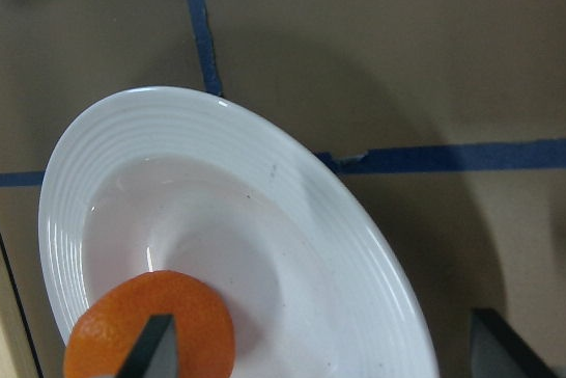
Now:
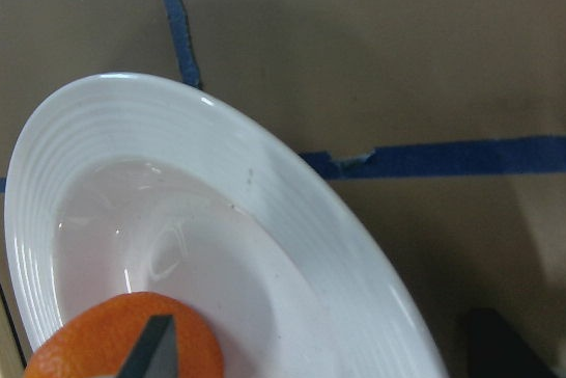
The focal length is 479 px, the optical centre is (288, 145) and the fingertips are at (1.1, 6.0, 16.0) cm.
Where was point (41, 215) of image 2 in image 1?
[76, 206]
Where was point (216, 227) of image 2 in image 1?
[232, 214]
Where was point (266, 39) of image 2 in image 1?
[281, 62]
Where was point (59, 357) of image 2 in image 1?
[103, 321]
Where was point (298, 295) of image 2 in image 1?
[302, 269]
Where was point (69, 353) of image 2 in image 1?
[112, 318]
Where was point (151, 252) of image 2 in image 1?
[171, 236]
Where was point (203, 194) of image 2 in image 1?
[222, 186]
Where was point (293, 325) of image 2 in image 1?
[296, 294]
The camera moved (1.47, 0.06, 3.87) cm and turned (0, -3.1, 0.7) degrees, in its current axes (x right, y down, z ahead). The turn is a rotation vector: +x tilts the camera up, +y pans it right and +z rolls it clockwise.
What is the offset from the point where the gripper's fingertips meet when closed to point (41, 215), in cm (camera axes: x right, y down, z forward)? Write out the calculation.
Same point in image 1: (76, 206)
Lens distortion: small
Without the rotation = (76, 206) rotated by (0, 3.1, -0.7) degrees = (107, 207)
Disparity in x = 107 - 41 = 66 px
Pixels from centre = 107 - 288 = -181 px
Depth = (focal length * move right - pixels from centre * move ahead) / disparity = (479 * 1.47 - (-181) * 3.87) / 66 = (704.13 - (-700.47)) / 66 = 1404.6 / 66 = 21.3 cm
Right of the camera = (x - centre x) * depth / focal length = (41 - 288) * 21.3 / 479 = -11.0 cm
Down from the camera = (y - centre y) * depth / focal length = (215 - 145) * 21.3 / 479 = 3.1 cm
From the fingertips = (right, down, depth) - fingertips = (-11.0, 3.1, 21.3) - (1.1, 6.0, 16.0) = (-12.1, -2.9, 5.3) cm
Between the fingers? no
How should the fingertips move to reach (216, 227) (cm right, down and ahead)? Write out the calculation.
Same point in image 1: (232, 214)
Lens distortion: small
Without the rotation = (232, 214) rotated by (0, 3.1, -0.7) degrees = (259, 214)
Disparity in x = 259 - 216 = 43 px
Pixels from centre = 259 - 288 = -29 px
Depth = (focal length * move right - pixels from centre * move ahead) / disparity = (479 * 1.47 - (-29) * 3.87) / 43 = (704.13 - (-112.23)) / 43 = 816.36 / 43 = 19.0 cm
Right of the camera = (x - centre x) * depth / focal length = (216 - 288) * 19.0 / 479 = -2.9 cm
Down from the camera = (y - centre y) * depth / focal length = (227 - 145) * 19.0 / 479 = 3.3 cm
From the fingertips = (right, down, depth) - fingertips = (-2.9, 3.3, 19.0) - (1.1, 6.0, 16.0) = (-4.0, -2.7, 3.0) cm
Between the fingers? no
